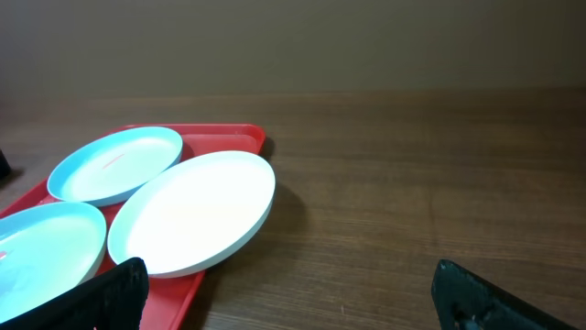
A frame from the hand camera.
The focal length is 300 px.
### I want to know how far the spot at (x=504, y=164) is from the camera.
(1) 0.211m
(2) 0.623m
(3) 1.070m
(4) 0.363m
4

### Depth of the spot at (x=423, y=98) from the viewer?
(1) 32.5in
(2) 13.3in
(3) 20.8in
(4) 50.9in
3

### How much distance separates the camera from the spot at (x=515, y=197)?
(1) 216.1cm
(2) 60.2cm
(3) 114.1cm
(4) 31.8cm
4

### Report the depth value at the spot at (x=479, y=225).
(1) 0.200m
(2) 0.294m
2

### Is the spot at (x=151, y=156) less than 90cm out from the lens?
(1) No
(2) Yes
2

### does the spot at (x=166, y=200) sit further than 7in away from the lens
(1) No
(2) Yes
2

